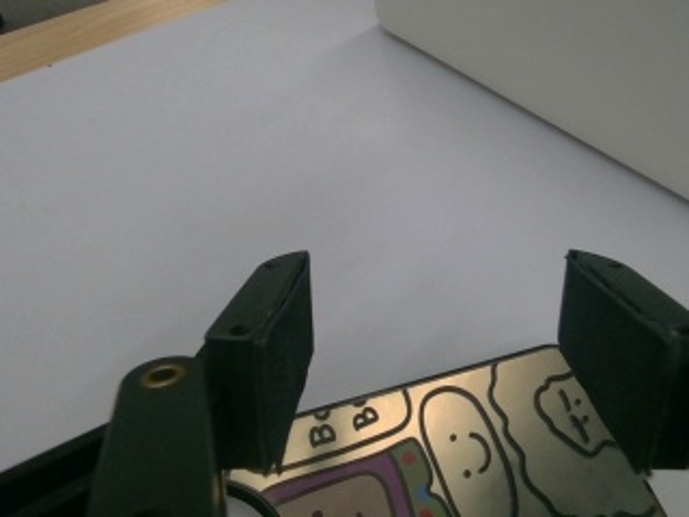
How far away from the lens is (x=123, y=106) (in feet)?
0.847

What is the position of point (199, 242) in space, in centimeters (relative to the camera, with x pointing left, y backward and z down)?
(6.0, -20.2, -0.7)

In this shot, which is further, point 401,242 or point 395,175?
point 395,175

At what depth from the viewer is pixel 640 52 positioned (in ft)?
0.562

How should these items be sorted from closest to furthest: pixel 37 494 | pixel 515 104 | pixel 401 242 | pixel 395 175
pixel 37 494 → pixel 401 242 → pixel 395 175 → pixel 515 104

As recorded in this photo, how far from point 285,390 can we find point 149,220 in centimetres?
15.3

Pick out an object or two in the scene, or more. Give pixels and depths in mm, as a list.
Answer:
- packet [470, 442]: 137 mm

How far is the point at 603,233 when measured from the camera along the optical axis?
19.1cm

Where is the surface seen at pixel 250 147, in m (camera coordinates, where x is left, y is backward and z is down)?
(0.045, -0.235, -0.054)

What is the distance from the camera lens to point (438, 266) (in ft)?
0.615

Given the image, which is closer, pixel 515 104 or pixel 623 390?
pixel 623 390

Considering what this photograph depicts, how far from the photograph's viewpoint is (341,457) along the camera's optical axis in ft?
0.451

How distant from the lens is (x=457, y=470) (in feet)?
0.435

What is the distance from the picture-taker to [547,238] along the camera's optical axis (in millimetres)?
192

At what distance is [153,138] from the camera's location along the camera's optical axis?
0.793 feet

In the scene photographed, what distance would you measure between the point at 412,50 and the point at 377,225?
0.134 metres

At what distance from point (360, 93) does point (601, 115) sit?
122 millimetres

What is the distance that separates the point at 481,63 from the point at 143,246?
184 mm
